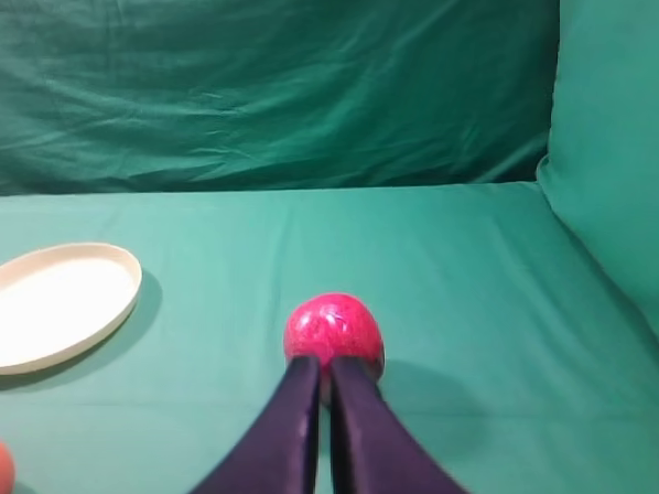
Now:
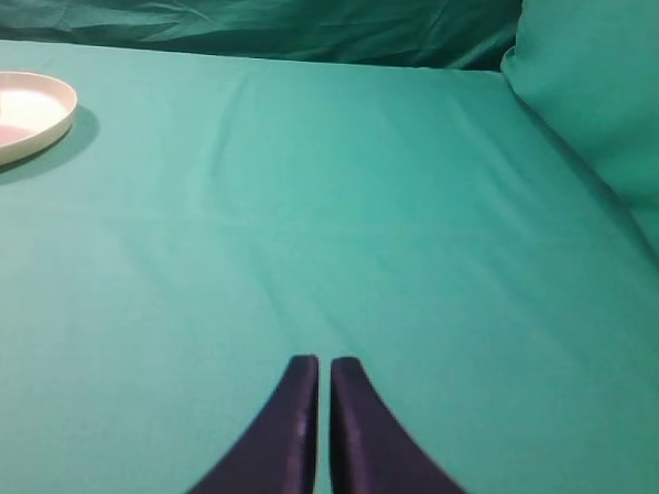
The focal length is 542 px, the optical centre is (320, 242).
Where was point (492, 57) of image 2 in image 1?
[526, 164]
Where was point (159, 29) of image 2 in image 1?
[207, 169]
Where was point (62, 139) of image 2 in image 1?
[131, 313]
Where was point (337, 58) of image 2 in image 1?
[373, 178]
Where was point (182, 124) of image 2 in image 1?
[236, 282]
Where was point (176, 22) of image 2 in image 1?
[223, 162]
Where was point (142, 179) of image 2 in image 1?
[206, 356]
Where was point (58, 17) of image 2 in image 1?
[116, 167]
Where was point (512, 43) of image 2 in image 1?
[545, 152]
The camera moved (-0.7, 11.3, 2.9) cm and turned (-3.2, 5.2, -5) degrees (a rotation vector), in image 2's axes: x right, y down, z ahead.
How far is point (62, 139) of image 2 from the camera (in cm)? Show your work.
Match in image 1: (131, 313)
Lens distortion: small
With the camera's turn undone = (131, 313) rotated by (3.2, -5.2, 5) degrees = (71, 265)
Shift in y = 265 - 139 = 126 px
Pixels from centre = 265 - 242 = 23 px
Depth = (focal length × move down - pixels from centre × move ahead) / shift = (542 × 11.3 - 23 × 2.9) / 126 = (6124.6 - 66.7) / 126 = 6057.9 / 126 = 48.1 cm
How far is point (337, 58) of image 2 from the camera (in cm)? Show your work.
Match in image 1: (373, 178)
Lens distortion: small
With the camera's turn undone = (373, 178) rotated by (3.2, -5.2, 5) degrees = (331, 150)
Shift in y = 150 - 58 = 92 px
Pixels from centre = 150 - 242 = -92 px
Depth = (focal length × move down - pixels from centre × move ahead) / shift = (542 × 11.3 - (-92) × 2.9) / 92 = (6124.6 - (-266.8)) / 92 = 6391.4 / 92 = 69.5 cm
